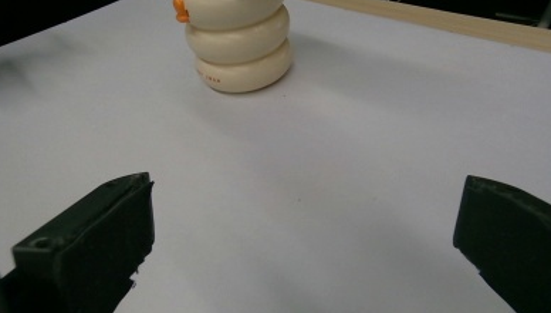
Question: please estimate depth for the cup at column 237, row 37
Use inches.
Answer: 11 inches or so.

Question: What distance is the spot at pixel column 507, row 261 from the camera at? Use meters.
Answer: Estimated at 0.07 meters.

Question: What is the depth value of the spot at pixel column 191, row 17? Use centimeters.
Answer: It's about 26 centimeters away.

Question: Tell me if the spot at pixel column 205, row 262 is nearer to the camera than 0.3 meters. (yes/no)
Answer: Yes.

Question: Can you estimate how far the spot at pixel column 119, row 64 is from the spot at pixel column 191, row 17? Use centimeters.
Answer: Estimated: 18 centimeters.

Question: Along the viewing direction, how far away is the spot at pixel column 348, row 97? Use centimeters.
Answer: It's 29 centimeters away.

